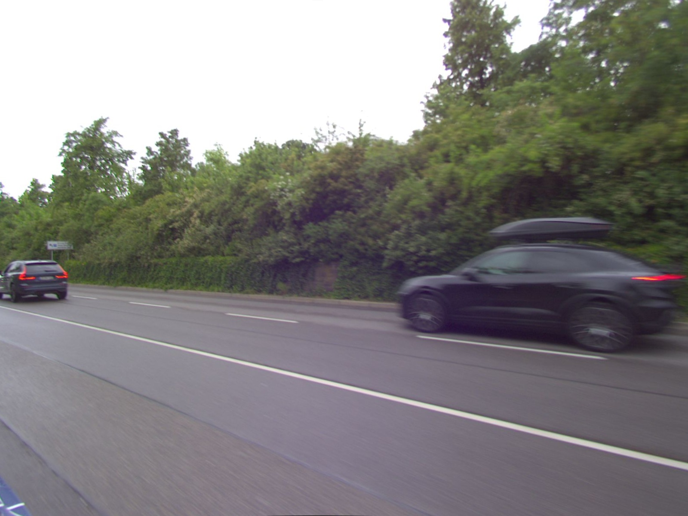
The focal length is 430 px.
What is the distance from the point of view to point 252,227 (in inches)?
662

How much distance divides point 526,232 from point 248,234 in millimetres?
11579

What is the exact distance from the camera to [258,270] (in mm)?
16890

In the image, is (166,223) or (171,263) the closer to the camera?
(171,263)

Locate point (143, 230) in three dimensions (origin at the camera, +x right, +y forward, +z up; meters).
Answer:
(-12.28, 25.64, 1.61)

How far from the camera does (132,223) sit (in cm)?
2568

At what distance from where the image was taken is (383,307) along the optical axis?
12.4m

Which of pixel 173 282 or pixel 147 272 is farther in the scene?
pixel 147 272

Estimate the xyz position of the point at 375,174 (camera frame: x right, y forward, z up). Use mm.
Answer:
(1033, 14582, 2745)

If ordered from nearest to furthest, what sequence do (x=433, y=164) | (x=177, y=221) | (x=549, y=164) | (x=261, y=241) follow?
(x=549, y=164) → (x=433, y=164) → (x=261, y=241) → (x=177, y=221)

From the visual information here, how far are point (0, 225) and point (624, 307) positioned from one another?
60.6 m

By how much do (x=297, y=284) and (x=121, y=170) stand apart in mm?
28820

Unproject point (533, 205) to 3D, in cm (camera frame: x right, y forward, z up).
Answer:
(544, 1267, 147)

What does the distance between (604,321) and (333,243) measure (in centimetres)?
892

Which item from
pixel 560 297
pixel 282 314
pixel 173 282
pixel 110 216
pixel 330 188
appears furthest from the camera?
pixel 110 216

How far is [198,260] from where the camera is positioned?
1970 cm

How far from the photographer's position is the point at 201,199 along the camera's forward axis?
2212 cm

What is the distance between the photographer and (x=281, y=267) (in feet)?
52.9

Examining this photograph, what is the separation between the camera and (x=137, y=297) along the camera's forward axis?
1894 cm

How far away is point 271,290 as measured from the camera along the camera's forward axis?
16.2 meters

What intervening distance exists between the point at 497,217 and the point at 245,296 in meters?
9.72

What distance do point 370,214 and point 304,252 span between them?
116 inches
